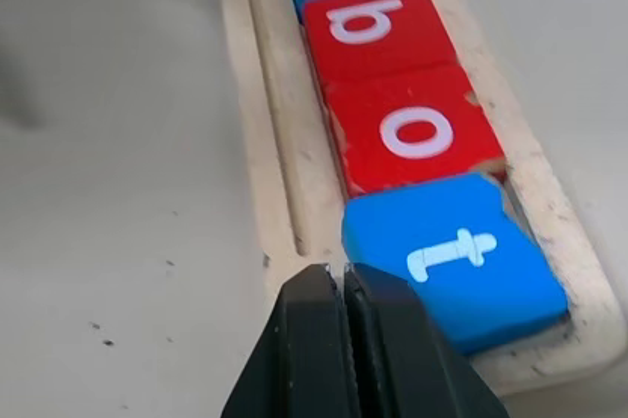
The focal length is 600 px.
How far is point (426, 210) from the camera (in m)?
0.107
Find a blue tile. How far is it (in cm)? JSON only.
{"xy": [446, 237], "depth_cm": 10.4}
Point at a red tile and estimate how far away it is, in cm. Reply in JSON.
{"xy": [379, 30], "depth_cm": 13.7}
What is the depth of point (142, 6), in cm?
16.6
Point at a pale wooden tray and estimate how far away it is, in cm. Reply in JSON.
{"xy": [298, 201], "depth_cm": 12.3}
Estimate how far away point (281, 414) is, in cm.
6.4
